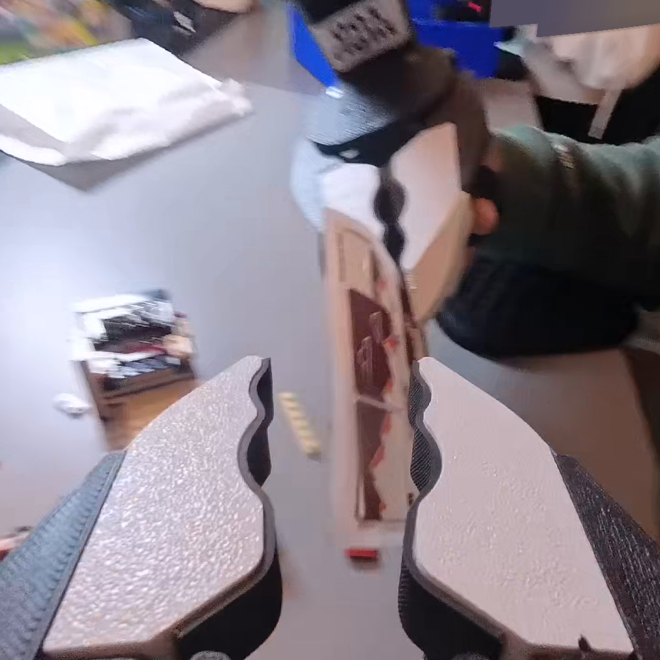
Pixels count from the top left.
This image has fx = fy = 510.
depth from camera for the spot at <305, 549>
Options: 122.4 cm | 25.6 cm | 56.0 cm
25.6 cm
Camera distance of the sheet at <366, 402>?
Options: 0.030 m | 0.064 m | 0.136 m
0.136 m
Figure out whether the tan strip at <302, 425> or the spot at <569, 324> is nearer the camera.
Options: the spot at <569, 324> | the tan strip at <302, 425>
the tan strip at <302, 425>
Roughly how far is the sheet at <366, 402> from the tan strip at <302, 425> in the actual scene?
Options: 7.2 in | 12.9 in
7.2 in
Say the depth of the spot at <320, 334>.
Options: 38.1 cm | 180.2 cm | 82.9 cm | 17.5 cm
38.1 cm
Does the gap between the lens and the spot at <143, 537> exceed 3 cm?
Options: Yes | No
Yes
